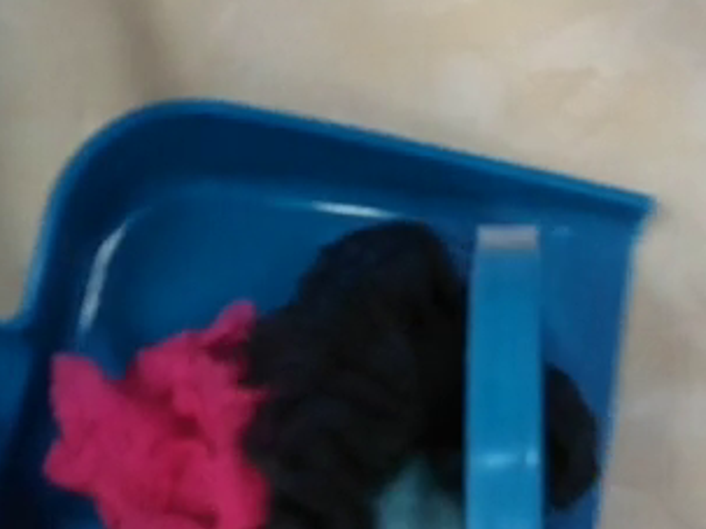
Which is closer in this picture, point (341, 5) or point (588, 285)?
point (588, 285)

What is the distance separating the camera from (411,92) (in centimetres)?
24.5

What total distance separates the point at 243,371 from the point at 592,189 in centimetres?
8.3

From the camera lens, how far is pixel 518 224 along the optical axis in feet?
0.767

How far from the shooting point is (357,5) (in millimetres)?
251

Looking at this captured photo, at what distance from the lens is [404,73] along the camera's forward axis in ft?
0.809

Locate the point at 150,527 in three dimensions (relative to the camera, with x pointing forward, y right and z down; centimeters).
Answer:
(17.3, -3.0, 3.9)

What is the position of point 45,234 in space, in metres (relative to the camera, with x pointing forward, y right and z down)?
(0.206, -0.054, -0.005)

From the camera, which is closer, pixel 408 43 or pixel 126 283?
pixel 126 283

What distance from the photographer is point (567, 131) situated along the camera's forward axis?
24.3 cm

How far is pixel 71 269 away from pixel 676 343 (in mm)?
117

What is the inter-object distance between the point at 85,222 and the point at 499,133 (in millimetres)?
85

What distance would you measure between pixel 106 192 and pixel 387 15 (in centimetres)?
7.2

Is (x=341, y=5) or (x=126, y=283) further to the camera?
(x=341, y=5)

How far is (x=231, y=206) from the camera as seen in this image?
9.14 inches

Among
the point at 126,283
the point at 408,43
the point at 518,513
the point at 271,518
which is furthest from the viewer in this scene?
the point at 408,43

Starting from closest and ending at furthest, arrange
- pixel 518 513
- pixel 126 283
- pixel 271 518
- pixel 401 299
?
pixel 518 513 → pixel 271 518 → pixel 401 299 → pixel 126 283

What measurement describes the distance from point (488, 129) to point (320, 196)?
3.8 cm

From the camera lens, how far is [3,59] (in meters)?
0.246

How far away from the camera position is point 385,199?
23.3cm

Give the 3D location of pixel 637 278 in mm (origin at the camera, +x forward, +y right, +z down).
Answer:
(234, 57, 3)

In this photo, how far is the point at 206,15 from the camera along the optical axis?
0.250m
